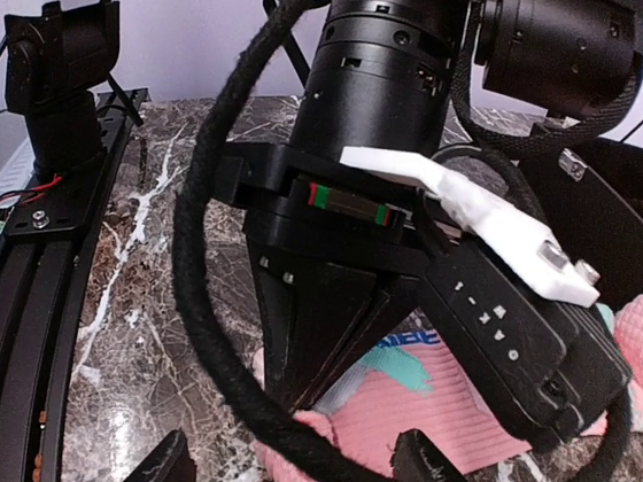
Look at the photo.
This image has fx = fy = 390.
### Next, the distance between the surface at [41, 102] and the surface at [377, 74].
24.1 cm.

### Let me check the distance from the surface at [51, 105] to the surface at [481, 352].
30.2 cm.

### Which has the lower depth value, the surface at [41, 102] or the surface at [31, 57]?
The surface at [31, 57].

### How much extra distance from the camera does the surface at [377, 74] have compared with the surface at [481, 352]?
4.7 cm.

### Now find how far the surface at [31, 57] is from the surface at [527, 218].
28.3 cm.

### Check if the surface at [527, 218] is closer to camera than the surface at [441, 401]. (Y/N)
Y.

